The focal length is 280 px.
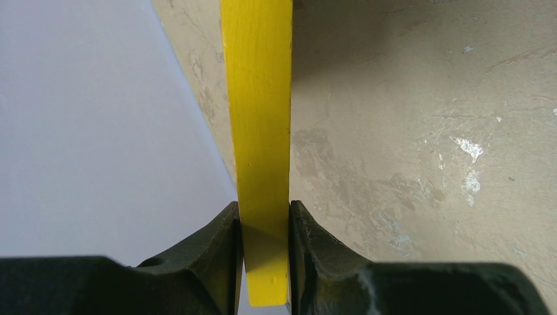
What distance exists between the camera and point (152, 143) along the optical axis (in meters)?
0.55

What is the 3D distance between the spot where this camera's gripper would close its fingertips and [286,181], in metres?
0.04

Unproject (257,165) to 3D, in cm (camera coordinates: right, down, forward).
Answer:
(-0.9, 0.2, 10.5)

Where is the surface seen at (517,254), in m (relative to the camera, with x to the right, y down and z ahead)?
(0.221, 0.089, 0.263)

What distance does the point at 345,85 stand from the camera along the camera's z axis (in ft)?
1.06

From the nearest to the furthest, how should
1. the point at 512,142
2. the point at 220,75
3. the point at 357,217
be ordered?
1. the point at 512,142
2. the point at 357,217
3. the point at 220,75

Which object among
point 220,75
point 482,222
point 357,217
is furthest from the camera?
point 220,75

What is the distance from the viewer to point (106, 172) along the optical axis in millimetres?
500

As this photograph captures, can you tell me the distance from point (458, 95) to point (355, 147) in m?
0.13

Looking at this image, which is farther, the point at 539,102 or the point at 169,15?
the point at 169,15

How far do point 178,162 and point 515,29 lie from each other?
0.55m

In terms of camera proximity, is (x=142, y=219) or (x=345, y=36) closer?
(x=345, y=36)

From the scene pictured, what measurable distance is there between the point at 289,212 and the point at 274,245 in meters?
0.02

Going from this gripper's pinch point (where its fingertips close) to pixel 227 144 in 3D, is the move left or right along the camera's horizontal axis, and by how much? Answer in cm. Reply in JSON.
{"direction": "left", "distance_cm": 10.2}

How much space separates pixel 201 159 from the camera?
608 mm

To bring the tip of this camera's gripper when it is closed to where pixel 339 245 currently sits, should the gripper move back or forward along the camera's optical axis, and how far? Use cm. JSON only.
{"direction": "back", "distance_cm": 6.1}

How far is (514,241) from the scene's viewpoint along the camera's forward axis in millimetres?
259

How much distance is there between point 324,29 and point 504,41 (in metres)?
0.17

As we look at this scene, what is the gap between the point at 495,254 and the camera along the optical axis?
0.905ft

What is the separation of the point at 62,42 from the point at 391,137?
56.6cm

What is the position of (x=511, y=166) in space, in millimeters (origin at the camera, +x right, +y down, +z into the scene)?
(196, 5, 239)

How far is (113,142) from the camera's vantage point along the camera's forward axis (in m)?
0.51

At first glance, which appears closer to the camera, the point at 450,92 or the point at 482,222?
the point at 450,92

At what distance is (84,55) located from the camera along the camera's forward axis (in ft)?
1.66

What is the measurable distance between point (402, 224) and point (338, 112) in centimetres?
15.7

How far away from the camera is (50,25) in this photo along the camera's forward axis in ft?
1.58

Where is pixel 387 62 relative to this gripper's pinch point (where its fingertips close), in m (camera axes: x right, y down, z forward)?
(0.112, -0.122, 0.131)
